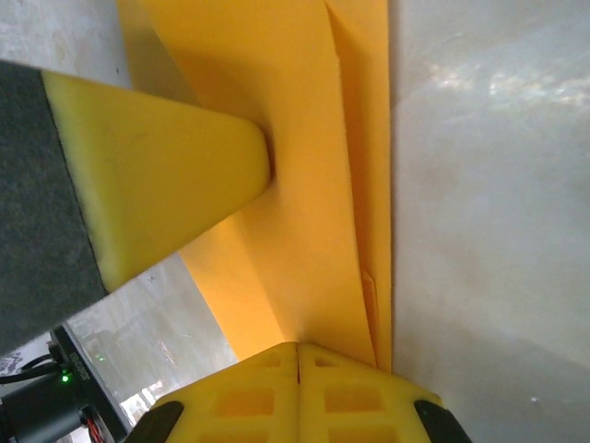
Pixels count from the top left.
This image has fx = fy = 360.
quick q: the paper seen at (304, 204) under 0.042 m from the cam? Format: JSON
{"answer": false}
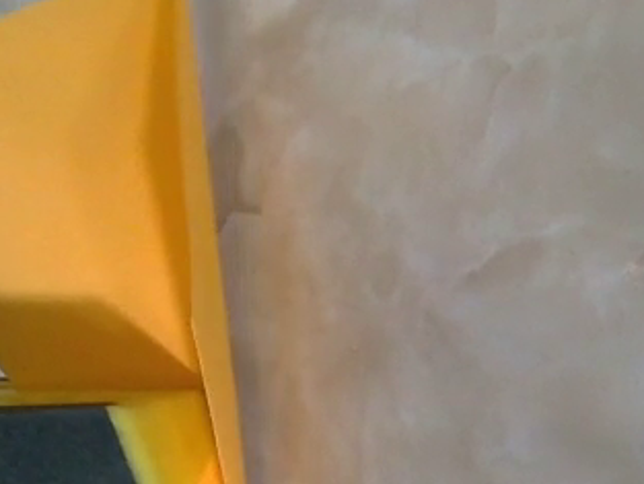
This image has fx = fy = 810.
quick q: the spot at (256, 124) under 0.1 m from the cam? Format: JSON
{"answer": false}
